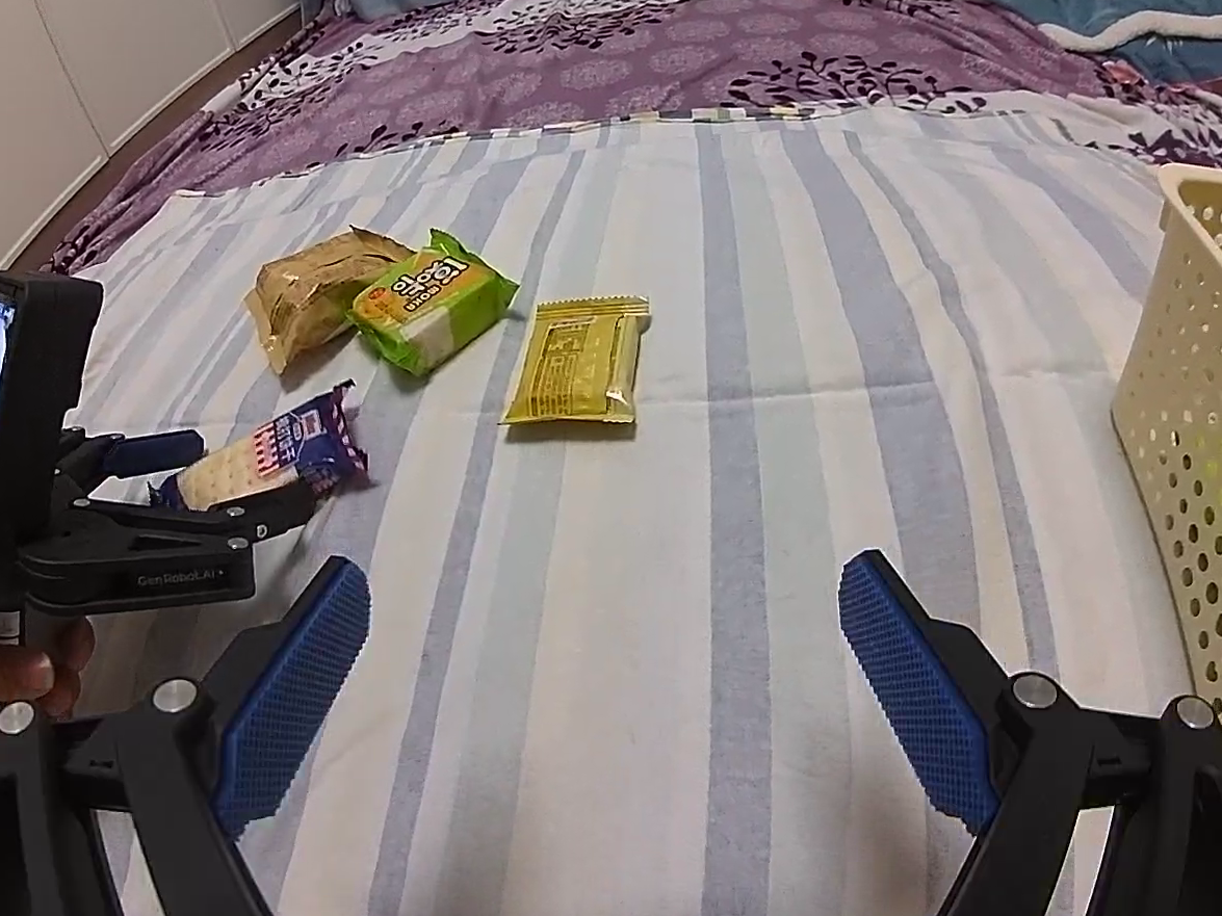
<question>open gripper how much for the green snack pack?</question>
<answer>0.068 m</answer>
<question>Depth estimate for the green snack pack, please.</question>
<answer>0.296 m</answer>
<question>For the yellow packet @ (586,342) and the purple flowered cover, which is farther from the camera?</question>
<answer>the purple flowered cover</answer>
